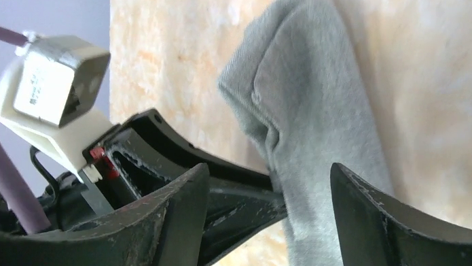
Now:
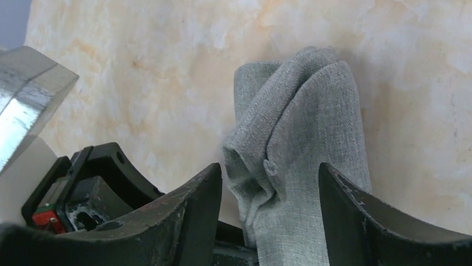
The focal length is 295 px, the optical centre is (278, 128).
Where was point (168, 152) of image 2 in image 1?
[212, 126]
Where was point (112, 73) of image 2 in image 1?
[166, 70]
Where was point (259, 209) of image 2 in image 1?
[272, 150]
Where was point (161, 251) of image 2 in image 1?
on the gripper
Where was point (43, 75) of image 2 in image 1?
[81, 51]
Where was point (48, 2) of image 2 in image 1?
[119, 26]
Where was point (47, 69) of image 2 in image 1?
[85, 49]
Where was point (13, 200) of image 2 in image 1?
[78, 146]
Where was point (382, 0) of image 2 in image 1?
out of view
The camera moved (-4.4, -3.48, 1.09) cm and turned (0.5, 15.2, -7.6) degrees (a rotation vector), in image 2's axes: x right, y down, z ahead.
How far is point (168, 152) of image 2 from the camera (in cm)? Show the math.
Match in image 1: (212, 126)
Lens distortion: small
Corrected for the turn = (212, 126) rotated by (-0.5, -15.2, 7.6) degrees = (123, 113)
Disparity in x = 123 − 168 = -45 px
Pixels from centre = 123 − 278 = -155 px
Depth = (focal length × move right − pixels from centre × move ahead) ÷ disparity = (295 × (-4.4) − (-155) × 1.09) ÷ (-45) = (-1298 − (-168.95)) ÷ (-45) = -1129.05 ÷ (-45) = 25.1 cm
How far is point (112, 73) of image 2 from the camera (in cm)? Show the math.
Match in image 1: (166, 70)
Lens distortion: small
Corrected for the turn = (166, 70) rotated by (-0.5, -15.2, 7.6) degrees = (75, 42)
Disparity in x = 75 − 112 = -37 px
Pixels from centre = 75 − 278 = -203 px
Depth = (focal length × move right − pixels from centre × move ahead) ÷ disparity = (295 × (-4.4) − (-203) × 1.09) ÷ (-37) = (-1298 − (-221.27)) ÷ (-37) = -1076.73 ÷ (-37) = 29.1 cm
